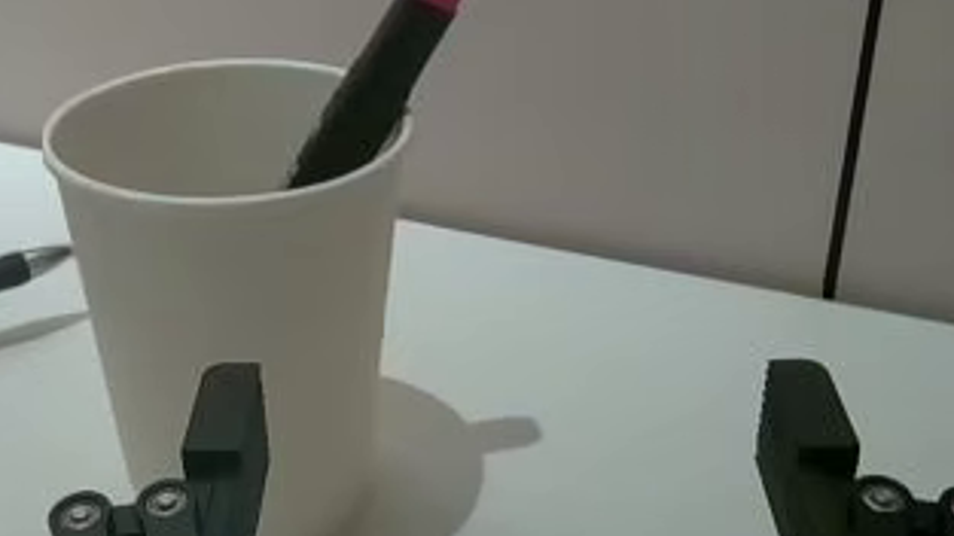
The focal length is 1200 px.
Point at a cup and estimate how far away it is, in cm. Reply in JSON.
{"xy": [211, 263], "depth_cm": 25.6}
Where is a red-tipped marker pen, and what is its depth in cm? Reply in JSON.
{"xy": [367, 105], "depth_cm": 28.9}
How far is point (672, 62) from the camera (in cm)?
42.9
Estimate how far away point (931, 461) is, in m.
0.353
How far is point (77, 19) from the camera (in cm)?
51.7
